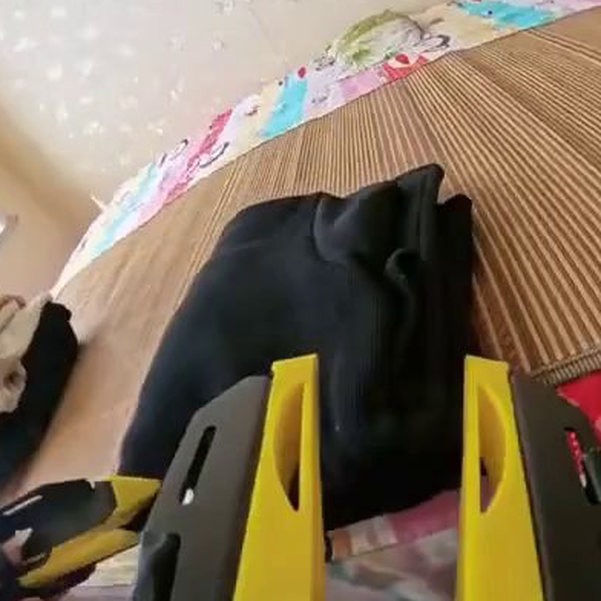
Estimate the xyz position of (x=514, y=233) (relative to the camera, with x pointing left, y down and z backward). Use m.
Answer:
(-0.208, -0.072, -0.392)

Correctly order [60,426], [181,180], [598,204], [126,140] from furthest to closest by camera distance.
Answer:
[126,140] → [181,180] → [60,426] → [598,204]

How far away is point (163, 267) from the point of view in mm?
910

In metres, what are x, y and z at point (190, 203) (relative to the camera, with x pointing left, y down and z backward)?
(0.298, -0.264, -1.156)

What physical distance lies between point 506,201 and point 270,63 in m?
1.81

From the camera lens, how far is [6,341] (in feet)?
2.56

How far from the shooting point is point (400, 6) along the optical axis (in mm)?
1669

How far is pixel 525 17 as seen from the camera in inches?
39.90

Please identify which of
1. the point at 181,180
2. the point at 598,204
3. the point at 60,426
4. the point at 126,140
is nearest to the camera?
the point at 598,204

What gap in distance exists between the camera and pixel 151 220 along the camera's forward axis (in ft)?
4.38

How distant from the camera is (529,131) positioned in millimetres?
527

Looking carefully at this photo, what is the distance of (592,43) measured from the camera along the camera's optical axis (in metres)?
0.67

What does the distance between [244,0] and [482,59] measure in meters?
1.35

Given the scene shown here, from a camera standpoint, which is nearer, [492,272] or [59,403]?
[492,272]

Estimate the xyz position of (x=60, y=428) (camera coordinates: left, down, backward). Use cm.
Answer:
(43.8, 20.9, -69.9)

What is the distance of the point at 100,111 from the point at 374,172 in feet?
6.52

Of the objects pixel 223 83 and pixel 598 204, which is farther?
pixel 223 83

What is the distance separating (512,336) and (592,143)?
324 millimetres

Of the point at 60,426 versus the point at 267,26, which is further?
the point at 267,26

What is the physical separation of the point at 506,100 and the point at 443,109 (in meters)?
0.13

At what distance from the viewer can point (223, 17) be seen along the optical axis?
177.8 centimetres

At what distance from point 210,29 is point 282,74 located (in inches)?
15.75

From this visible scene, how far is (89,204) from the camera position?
242.9 centimetres
